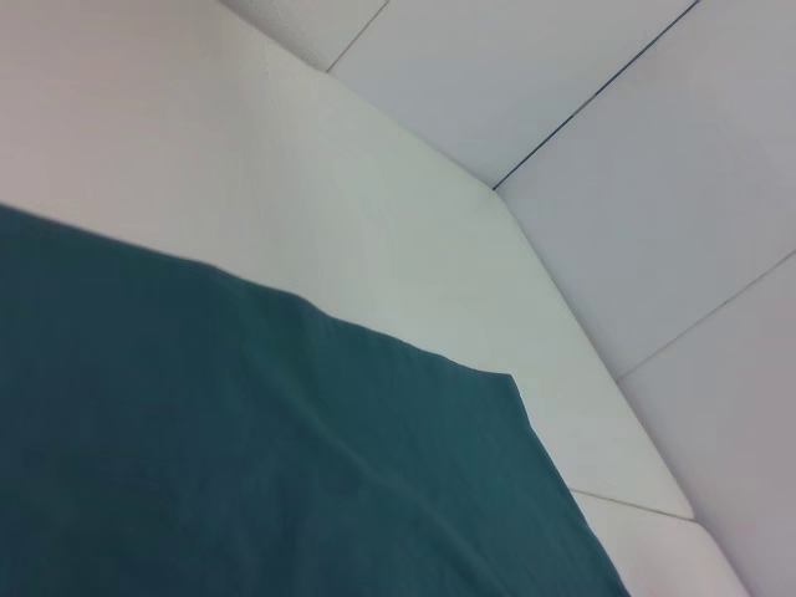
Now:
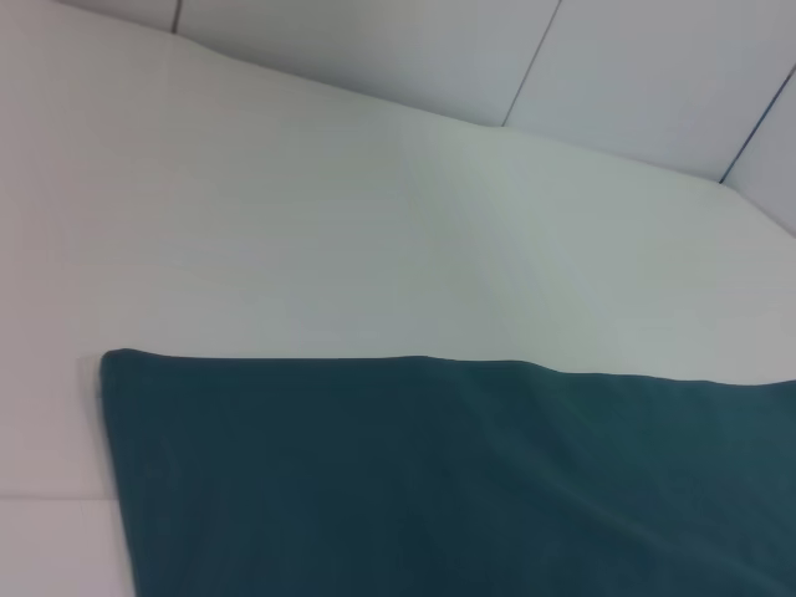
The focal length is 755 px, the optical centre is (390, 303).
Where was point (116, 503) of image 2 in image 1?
out of view
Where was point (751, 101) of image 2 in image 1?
[538, 129]
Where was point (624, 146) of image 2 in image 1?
[427, 131]
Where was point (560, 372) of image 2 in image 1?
[328, 315]
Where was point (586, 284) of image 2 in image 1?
[367, 244]
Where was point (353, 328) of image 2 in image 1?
[150, 222]
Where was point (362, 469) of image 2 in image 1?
[135, 355]
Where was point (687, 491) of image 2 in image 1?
[404, 437]
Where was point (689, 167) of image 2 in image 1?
[473, 169]
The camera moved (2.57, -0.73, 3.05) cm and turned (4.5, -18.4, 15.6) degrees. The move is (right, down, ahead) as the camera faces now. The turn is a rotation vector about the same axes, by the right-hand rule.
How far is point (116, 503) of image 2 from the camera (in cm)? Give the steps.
Same point in image 1: out of view, so can't triangulate
Depth by eye ~ 29.5 cm
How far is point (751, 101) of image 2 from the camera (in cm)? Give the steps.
Same point in image 1: (538, 129)
Lens distortion: small
Without the rotation = (538, 129) rotated by (-4.5, 18.4, -15.6) degrees = (756, 103)
Shift in x = 756 - 751 = 5 px, too small to triangulate
Depth by eye ~ 100.3 cm
